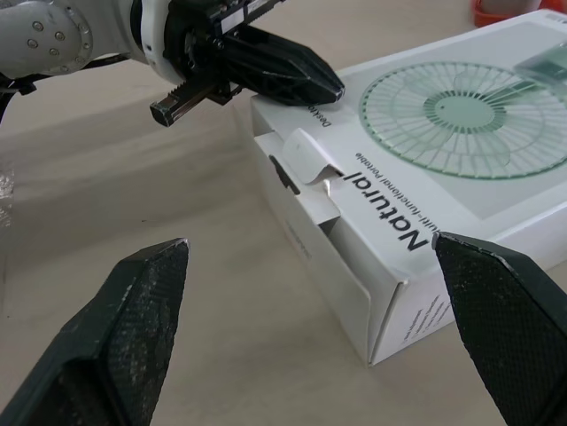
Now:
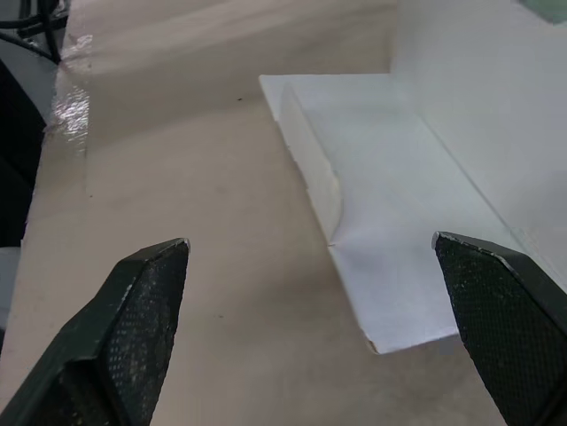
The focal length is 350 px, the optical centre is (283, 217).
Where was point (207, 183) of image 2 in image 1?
hidden
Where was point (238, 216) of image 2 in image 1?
hidden
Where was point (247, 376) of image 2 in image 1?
out of view
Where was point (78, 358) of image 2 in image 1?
on the gripper
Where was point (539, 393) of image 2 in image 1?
on the gripper
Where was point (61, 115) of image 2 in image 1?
out of view
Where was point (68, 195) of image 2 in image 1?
out of view
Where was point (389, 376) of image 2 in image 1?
out of view
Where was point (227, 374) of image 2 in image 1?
out of view
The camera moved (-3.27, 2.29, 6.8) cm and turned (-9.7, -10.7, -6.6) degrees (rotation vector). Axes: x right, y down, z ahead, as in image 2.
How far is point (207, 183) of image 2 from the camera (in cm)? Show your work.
Match in image 1: hidden, so can't triangulate
Depth by eye ≈ 17.9 cm
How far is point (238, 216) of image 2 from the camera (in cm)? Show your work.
Match in image 1: hidden, so can't triangulate
Depth by eye ≈ 16.5 cm
